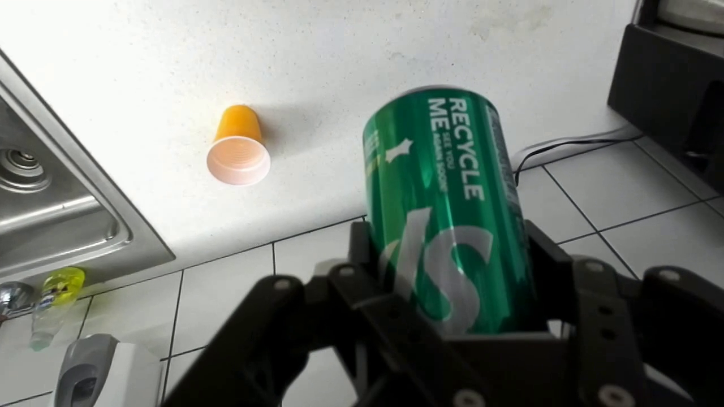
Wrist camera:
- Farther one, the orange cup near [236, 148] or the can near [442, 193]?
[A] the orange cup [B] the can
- [A]
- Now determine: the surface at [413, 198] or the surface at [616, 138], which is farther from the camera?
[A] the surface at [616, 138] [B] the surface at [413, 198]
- [A]
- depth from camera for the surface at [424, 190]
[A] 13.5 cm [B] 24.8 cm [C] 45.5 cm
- [A]
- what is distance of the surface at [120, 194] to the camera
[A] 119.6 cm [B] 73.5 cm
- [B]
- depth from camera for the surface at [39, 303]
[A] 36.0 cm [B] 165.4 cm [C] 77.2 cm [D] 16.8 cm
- [C]
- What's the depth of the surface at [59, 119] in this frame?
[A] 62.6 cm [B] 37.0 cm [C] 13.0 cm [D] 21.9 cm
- [A]
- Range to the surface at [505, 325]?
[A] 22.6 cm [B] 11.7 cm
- [B]
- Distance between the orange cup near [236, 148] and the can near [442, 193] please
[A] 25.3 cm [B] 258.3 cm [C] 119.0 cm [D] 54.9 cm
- [D]
